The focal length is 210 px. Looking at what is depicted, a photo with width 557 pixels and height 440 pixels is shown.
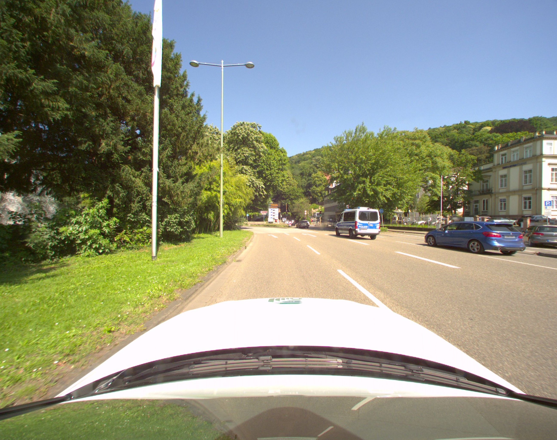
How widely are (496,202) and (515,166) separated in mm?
6663

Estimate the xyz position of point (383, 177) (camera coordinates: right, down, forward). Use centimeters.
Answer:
(1246, -497, 2578)

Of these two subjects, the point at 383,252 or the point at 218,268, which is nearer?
the point at 218,268

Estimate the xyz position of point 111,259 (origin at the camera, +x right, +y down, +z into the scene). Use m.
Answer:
(-5.63, 1.32, 6.87)

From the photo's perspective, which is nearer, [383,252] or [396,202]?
[383,252]

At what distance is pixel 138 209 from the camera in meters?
8.97

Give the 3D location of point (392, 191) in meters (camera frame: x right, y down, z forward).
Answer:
(14.20, -3.46, 26.79)

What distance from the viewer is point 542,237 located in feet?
43.3

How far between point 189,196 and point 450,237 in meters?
13.8

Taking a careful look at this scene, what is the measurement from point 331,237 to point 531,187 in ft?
132

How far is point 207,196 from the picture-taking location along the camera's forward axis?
16.5 m

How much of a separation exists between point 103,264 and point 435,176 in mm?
46162

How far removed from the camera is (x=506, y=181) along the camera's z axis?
37660mm

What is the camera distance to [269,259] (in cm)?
800

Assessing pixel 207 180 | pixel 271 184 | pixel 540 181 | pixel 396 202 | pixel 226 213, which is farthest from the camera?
pixel 271 184

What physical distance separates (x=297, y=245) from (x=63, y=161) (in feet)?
38.7

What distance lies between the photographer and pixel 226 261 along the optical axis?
22.5 ft

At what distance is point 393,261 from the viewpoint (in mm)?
7283

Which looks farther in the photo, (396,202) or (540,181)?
(540,181)

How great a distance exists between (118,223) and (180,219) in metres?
2.51

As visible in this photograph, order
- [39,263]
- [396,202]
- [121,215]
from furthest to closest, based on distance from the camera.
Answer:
[396,202]
[121,215]
[39,263]

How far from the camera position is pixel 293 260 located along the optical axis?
776 centimetres

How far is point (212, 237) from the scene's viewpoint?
1491 centimetres
